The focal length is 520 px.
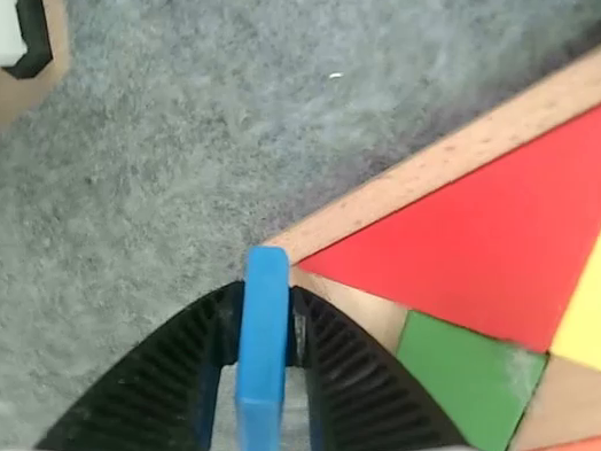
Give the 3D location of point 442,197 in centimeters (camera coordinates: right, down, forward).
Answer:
(3.7, -0.7, 13.8)

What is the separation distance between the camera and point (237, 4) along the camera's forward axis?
140mm

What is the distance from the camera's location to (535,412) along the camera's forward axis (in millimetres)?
157

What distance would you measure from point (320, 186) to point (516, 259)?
57 mm

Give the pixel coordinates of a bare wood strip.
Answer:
[360, 312]

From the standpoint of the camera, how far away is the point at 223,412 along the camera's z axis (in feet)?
0.666

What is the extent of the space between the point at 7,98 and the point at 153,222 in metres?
0.063

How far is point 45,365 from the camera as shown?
0.219 meters

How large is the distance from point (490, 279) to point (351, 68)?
6.8cm

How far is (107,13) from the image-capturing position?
0.495ft

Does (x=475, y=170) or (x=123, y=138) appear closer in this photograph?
(x=475, y=170)

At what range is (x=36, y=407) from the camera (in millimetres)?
233

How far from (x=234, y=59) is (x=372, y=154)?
4.8 cm

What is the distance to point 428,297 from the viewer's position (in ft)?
0.491

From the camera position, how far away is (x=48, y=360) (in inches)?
8.58

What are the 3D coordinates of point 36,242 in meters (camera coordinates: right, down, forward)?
(-0.100, 0.007, 0.194)

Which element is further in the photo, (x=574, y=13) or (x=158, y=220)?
(x=158, y=220)
